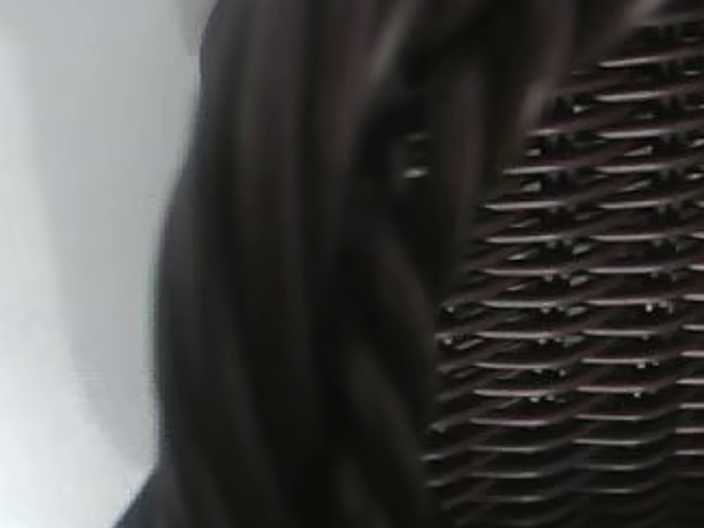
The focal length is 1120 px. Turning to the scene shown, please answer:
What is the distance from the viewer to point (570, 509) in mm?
224

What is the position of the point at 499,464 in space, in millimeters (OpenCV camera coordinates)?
(28, 38, 214)

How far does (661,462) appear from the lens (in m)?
0.224

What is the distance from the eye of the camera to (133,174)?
0.177m

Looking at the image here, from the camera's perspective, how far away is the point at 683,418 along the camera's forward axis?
0.222m

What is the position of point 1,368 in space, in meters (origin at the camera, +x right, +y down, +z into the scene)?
(-0.057, 0.017, 0.179)

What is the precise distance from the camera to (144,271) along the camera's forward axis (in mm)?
184

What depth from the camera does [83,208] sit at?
0.176m

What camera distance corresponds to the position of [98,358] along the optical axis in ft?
0.608

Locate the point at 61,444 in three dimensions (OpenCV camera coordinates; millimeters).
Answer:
(-49, 31, 188)

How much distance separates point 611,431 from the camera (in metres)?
0.218

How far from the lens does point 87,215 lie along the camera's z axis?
176 millimetres
